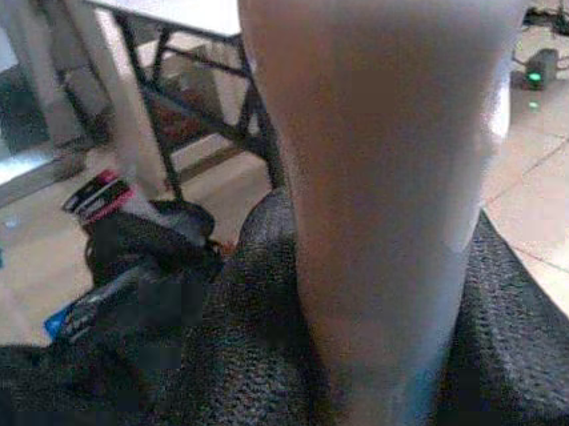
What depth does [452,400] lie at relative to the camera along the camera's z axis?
65mm

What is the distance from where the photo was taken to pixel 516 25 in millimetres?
61

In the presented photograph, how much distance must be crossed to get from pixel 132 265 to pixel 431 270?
995mm

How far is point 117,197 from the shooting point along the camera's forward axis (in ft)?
3.482

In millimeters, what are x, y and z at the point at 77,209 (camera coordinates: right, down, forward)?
(-393, -7, 1063)

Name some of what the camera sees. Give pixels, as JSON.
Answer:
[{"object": "broom handle", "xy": [396, 124]}]

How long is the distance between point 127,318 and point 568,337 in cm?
90.9

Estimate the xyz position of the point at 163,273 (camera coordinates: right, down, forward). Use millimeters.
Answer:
(-220, 110, 1018)

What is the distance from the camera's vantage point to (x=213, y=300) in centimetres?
6.7

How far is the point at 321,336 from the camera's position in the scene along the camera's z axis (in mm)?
63

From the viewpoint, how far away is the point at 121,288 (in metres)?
0.971

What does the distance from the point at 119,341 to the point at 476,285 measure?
85.8 centimetres

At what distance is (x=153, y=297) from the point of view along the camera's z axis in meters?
0.940

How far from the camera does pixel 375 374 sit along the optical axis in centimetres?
6.3
